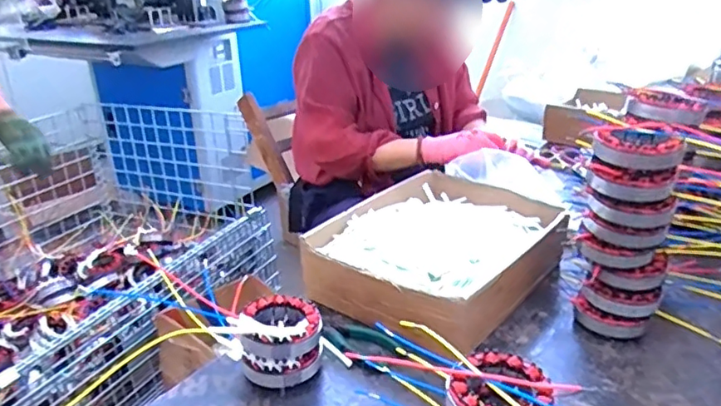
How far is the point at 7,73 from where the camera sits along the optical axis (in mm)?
1948

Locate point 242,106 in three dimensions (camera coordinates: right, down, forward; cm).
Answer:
(-27.1, -22.3, 132.9)

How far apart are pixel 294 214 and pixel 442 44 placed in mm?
495

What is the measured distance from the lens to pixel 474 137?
1.07 metres

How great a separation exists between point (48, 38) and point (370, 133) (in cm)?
128.8

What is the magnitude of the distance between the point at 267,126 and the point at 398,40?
14.86 inches

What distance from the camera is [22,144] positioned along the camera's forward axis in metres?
1.23

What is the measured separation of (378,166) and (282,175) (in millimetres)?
363

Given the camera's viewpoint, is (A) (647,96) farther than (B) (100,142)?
No

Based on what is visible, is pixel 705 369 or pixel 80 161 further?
pixel 80 161

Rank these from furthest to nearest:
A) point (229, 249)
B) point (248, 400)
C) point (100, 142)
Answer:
point (100, 142) > point (229, 249) > point (248, 400)

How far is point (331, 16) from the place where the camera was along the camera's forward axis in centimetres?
111.3

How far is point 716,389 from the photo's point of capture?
1.984ft

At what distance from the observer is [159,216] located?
1.70 m

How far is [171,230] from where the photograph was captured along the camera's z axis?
5.112 feet

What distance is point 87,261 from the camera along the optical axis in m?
1.41

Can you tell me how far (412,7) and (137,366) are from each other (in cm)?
92.7

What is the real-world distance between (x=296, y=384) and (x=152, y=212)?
1239 mm

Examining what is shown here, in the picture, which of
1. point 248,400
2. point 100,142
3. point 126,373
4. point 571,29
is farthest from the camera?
point 571,29

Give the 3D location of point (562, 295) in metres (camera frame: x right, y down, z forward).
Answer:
(0.269, 0.123, 0.767)

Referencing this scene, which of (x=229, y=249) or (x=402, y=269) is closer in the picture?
(x=402, y=269)

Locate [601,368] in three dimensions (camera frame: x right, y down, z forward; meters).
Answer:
(0.267, 0.183, 0.638)

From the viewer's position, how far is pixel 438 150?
108.0cm
